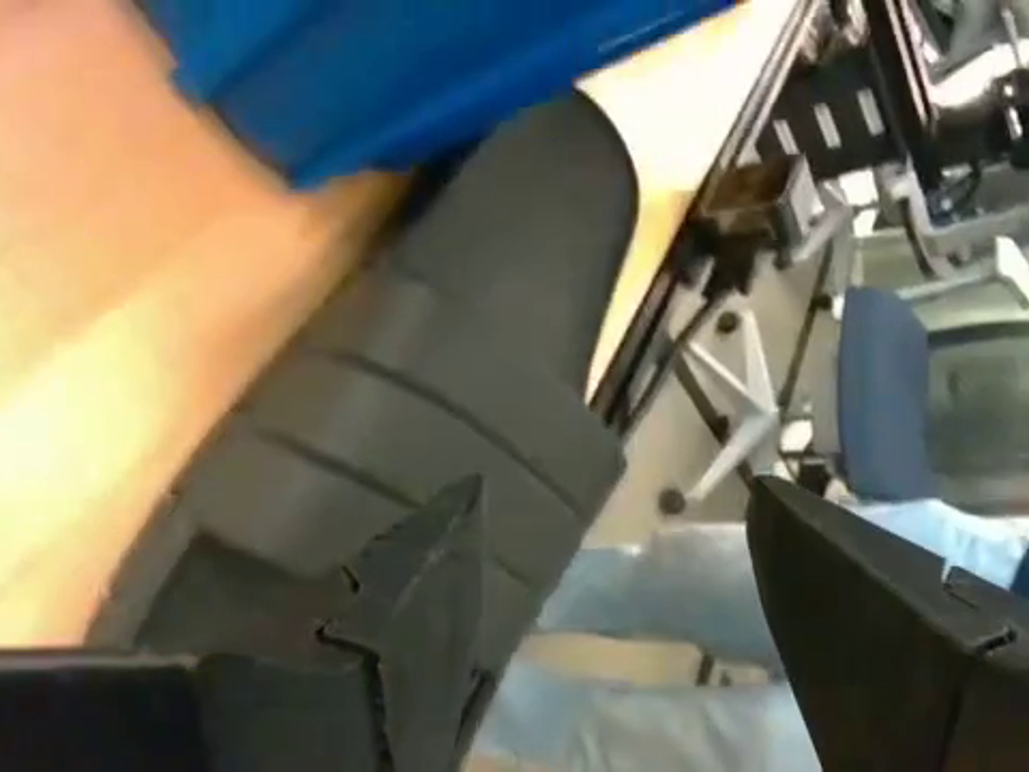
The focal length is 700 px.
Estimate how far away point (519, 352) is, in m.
0.185
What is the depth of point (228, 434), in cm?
16.0
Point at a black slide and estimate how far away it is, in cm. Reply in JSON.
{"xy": [419, 397], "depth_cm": 16.6}
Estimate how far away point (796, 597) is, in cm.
8.8
